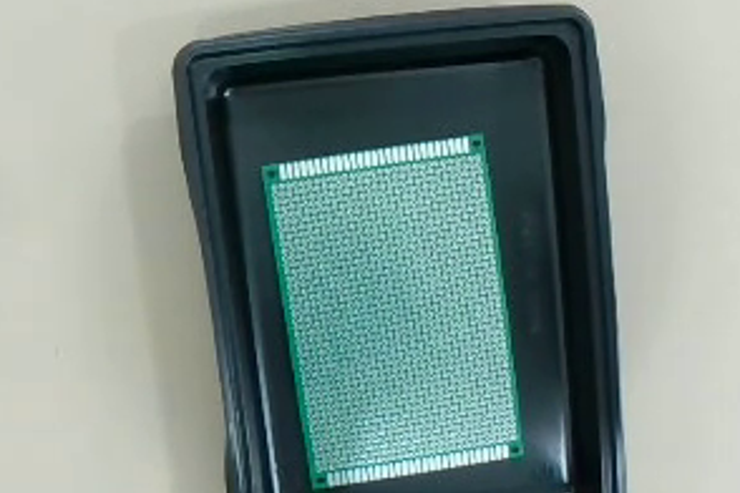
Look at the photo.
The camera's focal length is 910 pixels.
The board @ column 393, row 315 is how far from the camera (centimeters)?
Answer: About 32.4 cm.
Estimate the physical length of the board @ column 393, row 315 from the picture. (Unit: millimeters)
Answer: About 119 mm.
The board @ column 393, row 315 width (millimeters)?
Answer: About 79 mm.
